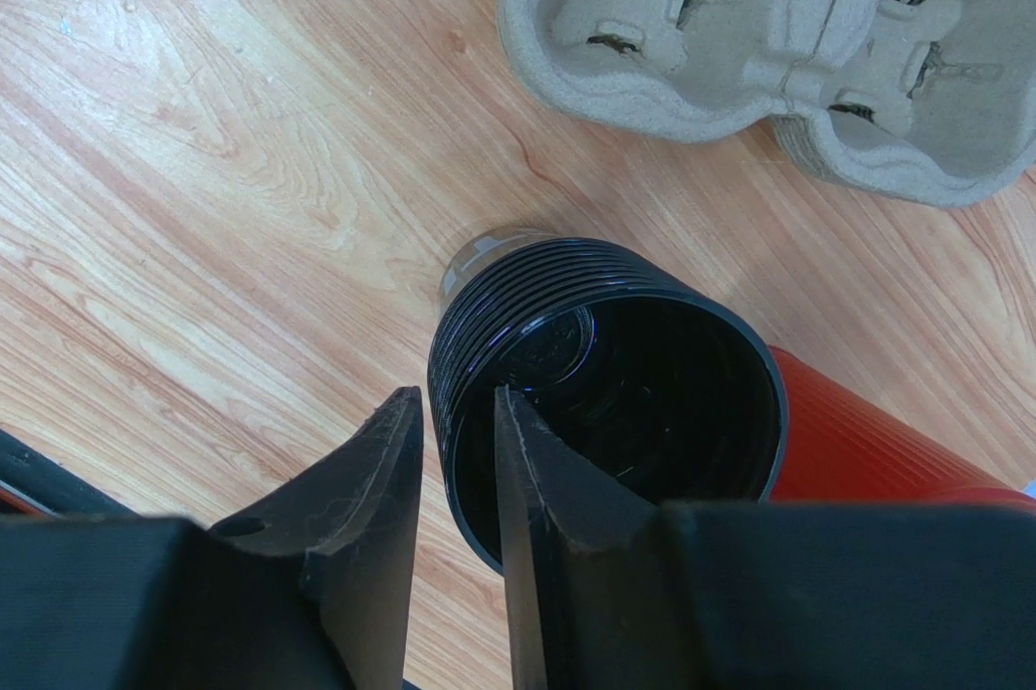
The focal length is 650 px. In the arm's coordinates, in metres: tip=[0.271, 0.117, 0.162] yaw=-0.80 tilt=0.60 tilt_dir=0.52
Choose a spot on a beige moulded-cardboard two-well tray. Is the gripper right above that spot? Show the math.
Beige moulded-cardboard two-well tray: at (907, 65)
Going straight down, the gripper lands at: (406, 266)
Gap right in the picture ~ 0.208 m
Gap up in the picture ~ 0.082 m
Picture right, in the arm's axes = (cos(yaw), sin(yaw)) = (cos(-0.80), sin(-0.80)) = (0.697, -0.717)
Picture up, in the arm's axes = (-sin(yaw), cos(yaw)) = (0.717, 0.697)
Move = gap right * picture right + gap up * picture up = 0.208 * (0.697, -0.717) + 0.082 * (0.717, 0.697) = (0.204, -0.092) m
New position = tip + move = (0.271, 0.117) + (0.204, -0.092) = (0.475, 0.025) m
Distance to move = sqrt(0.204**2 + (-0.092)**2) = 0.224 m
Lined up (within 0.02 m)? 0.224 >= 0.02, so no
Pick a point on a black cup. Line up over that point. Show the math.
Black cup: at (640, 367)
Going straight down, the gripper lands at: (406, 266)
Gap right in the picture ~ 0.072 m
Gap up in the picture ~ -0.020 m
Picture right, in the arm's axes = (cos(yaw), sin(yaw)) = (cos(-0.80), sin(-0.80)) = (0.697, -0.717)
Picture up, in the arm's axes = (-sin(yaw), cos(yaw)) = (0.717, 0.697)
Move = gap right * picture right + gap up * picture up = 0.072 * (0.697, -0.717) + (-0.020) * (0.717, 0.697) = (0.036, -0.066) m
New position = tip + move = (0.271, 0.117) + (0.036, -0.066) = (0.307, 0.051) m
Distance to move = sqrt(0.036**2 + (-0.066)**2) = 0.075 m
Lined up before the move (within 0.02 m)? 0.075 >= 0.02, so no
